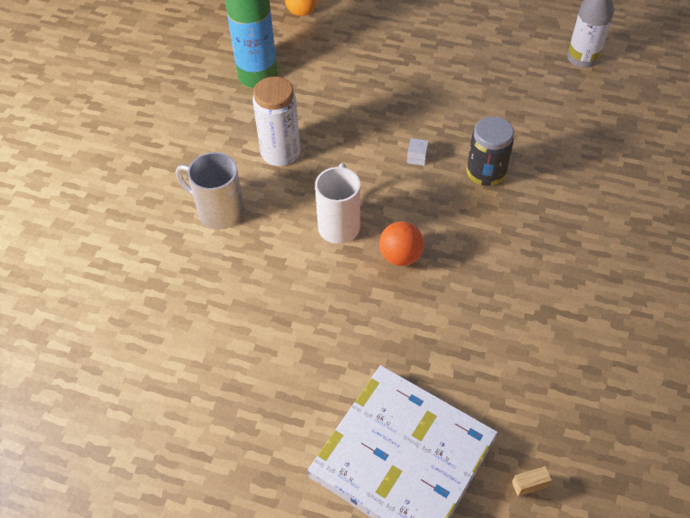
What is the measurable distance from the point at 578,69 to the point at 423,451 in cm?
83.1

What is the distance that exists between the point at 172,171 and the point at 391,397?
1.874ft

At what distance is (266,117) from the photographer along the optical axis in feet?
4.254

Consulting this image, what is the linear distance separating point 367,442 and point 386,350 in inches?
6.31

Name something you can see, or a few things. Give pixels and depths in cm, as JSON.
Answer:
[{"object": "ball", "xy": [401, 243], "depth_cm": 122.2}, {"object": "mug", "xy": [338, 213], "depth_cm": 123.7}]

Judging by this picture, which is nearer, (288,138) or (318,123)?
(288,138)

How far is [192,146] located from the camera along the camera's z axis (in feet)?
4.679

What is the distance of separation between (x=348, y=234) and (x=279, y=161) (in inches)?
7.78

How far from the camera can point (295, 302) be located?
1.240m

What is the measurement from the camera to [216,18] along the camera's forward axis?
5.320 ft

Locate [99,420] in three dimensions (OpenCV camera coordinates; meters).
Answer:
(-0.345, 0.226, 1.135)

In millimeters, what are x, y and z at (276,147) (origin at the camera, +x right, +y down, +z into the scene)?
(-115, -187, 1351)

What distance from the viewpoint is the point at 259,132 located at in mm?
1346

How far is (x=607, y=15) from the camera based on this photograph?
4.689ft

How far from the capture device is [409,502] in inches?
40.63

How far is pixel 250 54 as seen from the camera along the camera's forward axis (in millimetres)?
1441

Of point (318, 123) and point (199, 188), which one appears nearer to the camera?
point (199, 188)

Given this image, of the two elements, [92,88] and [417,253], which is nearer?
[417,253]
